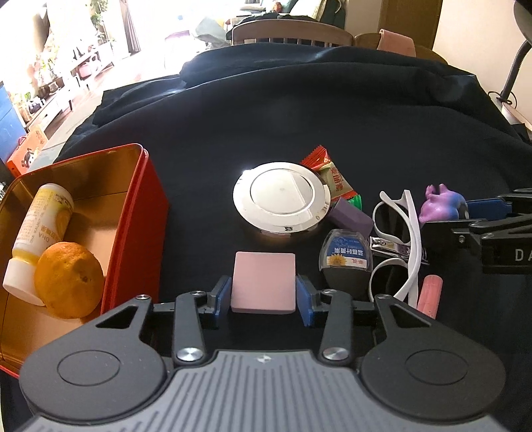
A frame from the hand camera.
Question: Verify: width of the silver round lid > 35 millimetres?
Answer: yes

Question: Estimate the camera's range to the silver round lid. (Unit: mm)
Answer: 182 millimetres

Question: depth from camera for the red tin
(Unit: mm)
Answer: 146 millimetres

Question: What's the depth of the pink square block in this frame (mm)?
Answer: 155 millimetres

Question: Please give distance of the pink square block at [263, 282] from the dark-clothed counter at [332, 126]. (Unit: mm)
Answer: 211 millimetres

